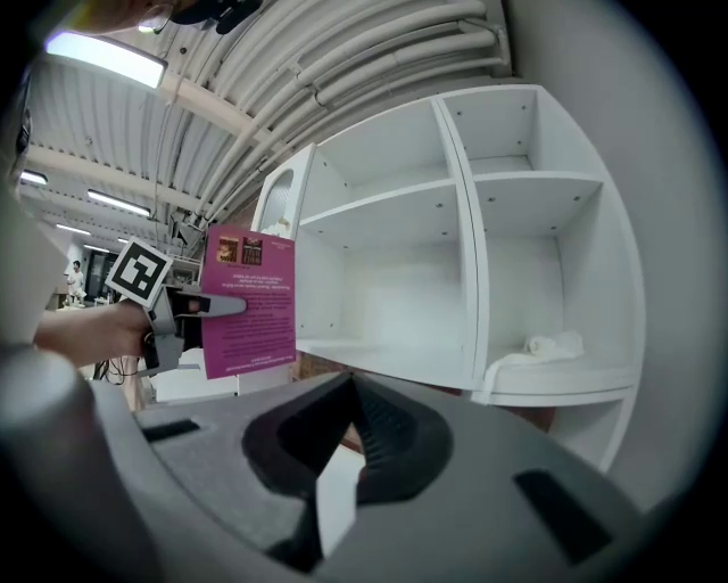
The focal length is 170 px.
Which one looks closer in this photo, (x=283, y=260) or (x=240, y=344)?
(x=240, y=344)

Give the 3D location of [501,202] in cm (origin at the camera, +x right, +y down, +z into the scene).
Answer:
(27.0, -16.9, 25.3)

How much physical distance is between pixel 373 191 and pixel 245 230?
0.52 meters

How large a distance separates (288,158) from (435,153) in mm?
1283

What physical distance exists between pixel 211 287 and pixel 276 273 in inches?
4.57

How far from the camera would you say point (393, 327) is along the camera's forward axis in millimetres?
509

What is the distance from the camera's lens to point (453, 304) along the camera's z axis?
431 millimetres

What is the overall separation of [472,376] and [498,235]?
38.2 cm

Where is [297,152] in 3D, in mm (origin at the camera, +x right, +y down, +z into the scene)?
(-504, -1115, 1119)

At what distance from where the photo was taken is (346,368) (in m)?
0.64

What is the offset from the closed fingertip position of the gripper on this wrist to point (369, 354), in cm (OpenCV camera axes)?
(2.6, 8.3, 24.4)

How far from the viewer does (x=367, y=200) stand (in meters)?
0.33

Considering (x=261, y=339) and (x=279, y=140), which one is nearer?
(x=261, y=339)

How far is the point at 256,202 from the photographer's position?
1.42 metres

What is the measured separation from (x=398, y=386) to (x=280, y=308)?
27.0cm

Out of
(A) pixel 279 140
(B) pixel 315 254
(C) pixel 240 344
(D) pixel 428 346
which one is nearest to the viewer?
(C) pixel 240 344

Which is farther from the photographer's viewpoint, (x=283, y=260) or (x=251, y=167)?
(x=251, y=167)

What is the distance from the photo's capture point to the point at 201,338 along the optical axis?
195 mm

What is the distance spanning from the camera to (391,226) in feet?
1.36

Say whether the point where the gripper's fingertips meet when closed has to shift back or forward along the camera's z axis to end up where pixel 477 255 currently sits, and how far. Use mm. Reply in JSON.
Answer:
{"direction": "forward", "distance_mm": 110}

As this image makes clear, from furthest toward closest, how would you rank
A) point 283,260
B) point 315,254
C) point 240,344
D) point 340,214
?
point 315,254, point 340,214, point 283,260, point 240,344

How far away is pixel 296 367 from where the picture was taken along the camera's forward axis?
78.5 centimetres

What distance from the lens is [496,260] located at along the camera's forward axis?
1.261ft

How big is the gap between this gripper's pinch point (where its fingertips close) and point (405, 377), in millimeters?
173

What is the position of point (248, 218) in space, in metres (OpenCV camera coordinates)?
(-1.095, -0.713, 1.446)

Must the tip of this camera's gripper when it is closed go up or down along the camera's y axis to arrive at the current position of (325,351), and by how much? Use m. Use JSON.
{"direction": "down", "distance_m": 0.073}

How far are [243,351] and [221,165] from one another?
5.840 ft
